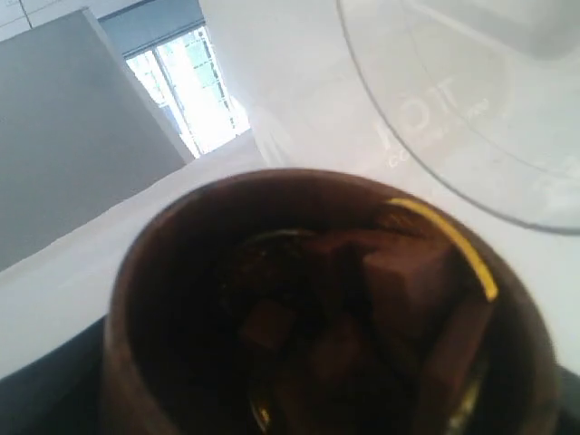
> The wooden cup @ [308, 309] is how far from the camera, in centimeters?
10.3 cm.
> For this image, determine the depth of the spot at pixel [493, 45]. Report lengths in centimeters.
27.0 cm.
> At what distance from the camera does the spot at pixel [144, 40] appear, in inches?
88.7 in.
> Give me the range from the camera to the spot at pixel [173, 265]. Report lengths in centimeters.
9.8 cm.
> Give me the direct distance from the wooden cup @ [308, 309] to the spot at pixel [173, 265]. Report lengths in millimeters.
32 mm.
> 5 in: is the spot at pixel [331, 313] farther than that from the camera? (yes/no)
No.
